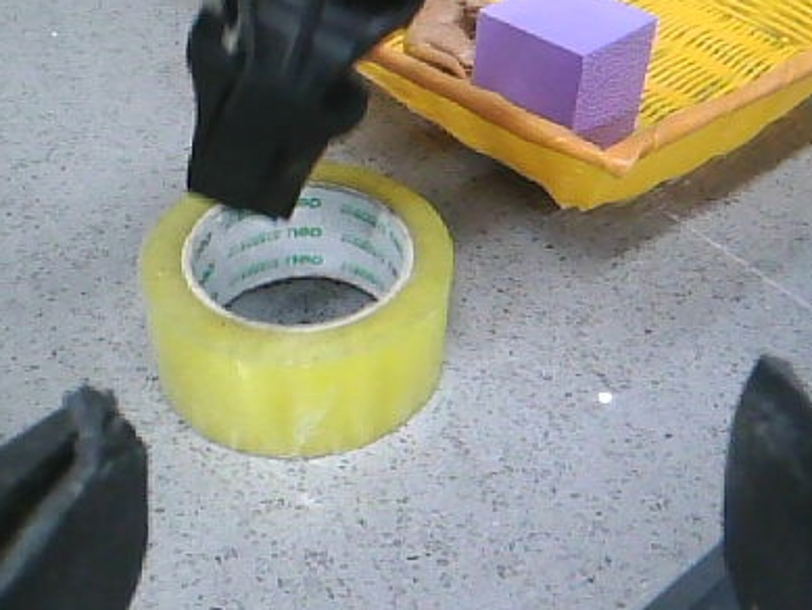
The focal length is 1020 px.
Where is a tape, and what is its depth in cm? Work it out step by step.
Pixel: (261, 387)
Edge pixels: (156, 347), (449, 283)
Span in the image = √((449 - 156)² + (347 - 283)²) = 300 px
Real span ≈ 10.3 cm
Depth = focal length × real span / span in the image = 1020 × 10.3 / 300 = 35.0 cm
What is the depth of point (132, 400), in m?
0.375
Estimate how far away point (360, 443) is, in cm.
36.3
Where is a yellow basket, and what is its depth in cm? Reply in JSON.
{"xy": [762, 21], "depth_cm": 60.4}
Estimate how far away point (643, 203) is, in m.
0.481
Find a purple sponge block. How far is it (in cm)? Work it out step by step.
Pixel: (564, 51)
Edge pixels: (479, 22), (641, 85)
Span in the image = √((641 - 479)² + (85 - 22)²) = 174 px
Real span ≈ 8.2 cm
Depth = focal length × real span / span in the image = 1020 × 8.2 / 174 = 48.1 cm
